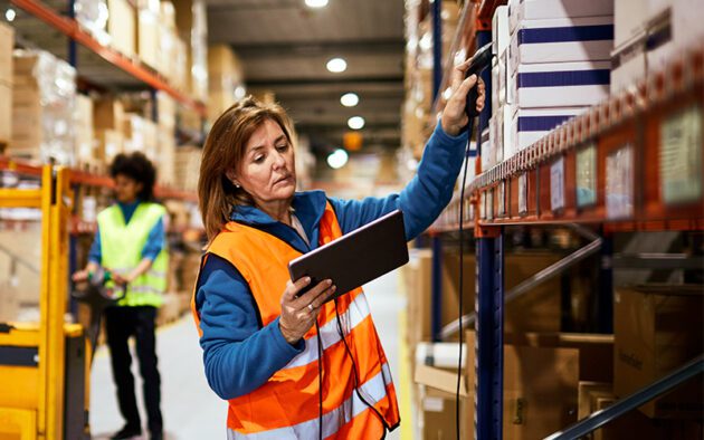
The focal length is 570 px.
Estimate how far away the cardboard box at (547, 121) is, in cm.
138.1
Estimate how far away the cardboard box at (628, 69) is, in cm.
95.2
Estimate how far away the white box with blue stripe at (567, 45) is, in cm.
137.8
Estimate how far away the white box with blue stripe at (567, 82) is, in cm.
137.2
